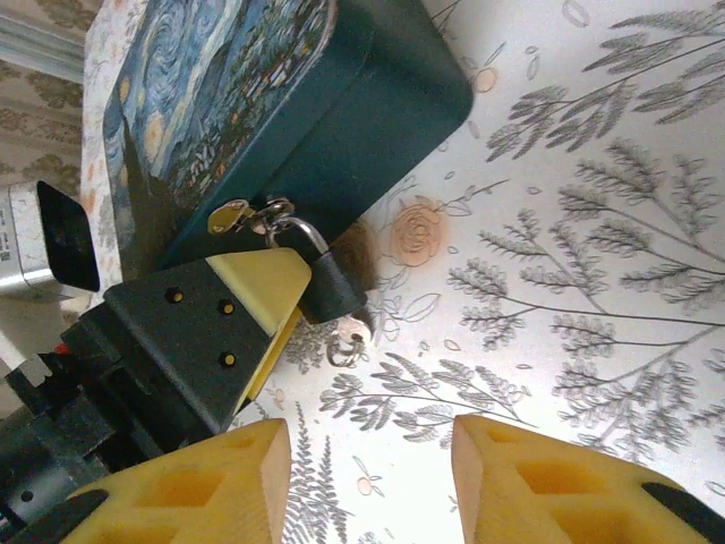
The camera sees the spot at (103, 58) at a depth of 0.539 m.
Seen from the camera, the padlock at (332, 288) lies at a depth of 0.184 m.
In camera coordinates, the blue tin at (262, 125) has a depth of 0.136 m.
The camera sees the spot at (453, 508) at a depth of 0.167 m.
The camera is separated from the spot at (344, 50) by 0.122 m.
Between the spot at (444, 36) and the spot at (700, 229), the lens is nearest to the spot at (700, 229).
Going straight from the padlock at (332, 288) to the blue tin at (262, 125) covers 0.073 m.
